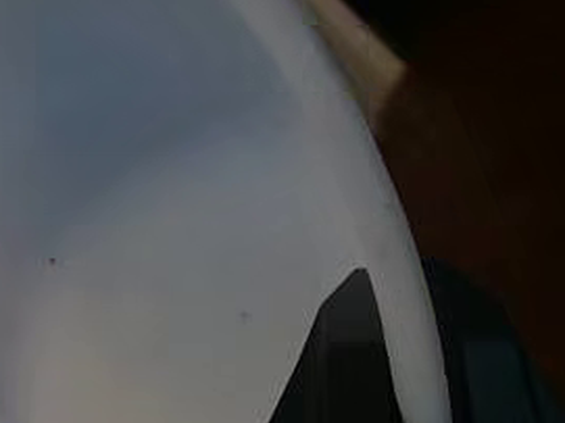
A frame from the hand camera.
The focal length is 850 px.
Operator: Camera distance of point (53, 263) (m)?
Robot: 0.147 m
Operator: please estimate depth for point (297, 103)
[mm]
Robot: 71 mm
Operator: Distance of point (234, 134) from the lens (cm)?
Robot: 11.9 cm
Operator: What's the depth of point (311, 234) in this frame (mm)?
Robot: 116 mm
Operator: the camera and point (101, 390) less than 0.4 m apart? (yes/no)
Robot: yes
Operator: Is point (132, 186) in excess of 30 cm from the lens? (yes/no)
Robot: no
